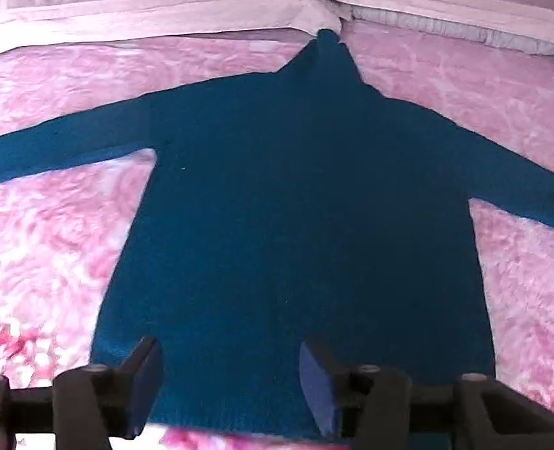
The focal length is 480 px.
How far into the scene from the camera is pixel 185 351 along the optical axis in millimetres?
484

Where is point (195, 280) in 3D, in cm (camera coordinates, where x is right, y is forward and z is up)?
(-9.2, 53.7, -6.3)

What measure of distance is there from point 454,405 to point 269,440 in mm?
400

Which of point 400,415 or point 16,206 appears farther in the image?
point 16,206

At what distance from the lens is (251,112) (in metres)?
0.726

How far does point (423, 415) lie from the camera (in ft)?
0.288

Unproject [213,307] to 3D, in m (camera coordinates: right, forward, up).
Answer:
(-0.069, 0.517, -0.091)

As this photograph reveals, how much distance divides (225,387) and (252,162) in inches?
12.52

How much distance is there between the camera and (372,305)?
1.748ft

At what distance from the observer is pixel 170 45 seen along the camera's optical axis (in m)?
0.873

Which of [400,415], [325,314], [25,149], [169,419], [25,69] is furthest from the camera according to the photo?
[25,69]

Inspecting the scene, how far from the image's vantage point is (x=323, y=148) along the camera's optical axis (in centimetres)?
68.6

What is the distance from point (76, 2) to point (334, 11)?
509 millimetres

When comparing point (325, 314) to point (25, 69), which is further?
point (25, 69)

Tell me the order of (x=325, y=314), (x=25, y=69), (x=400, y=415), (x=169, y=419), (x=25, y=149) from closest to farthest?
(x=400, y=415), (x=169, y=419), (x=325, y=314), (x=25, y=149), (x=25, y=69)

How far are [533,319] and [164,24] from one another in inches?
31.49

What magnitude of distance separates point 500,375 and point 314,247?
27.4 centimetres

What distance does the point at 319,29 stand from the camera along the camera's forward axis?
0.877 metres

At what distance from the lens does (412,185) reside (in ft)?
2.146

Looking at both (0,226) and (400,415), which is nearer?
(400,415)

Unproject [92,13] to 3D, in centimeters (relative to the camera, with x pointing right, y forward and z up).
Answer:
(-34.8, 81.3, 41.5)

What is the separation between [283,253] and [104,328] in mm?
225

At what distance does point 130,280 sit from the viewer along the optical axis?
53.2 cm
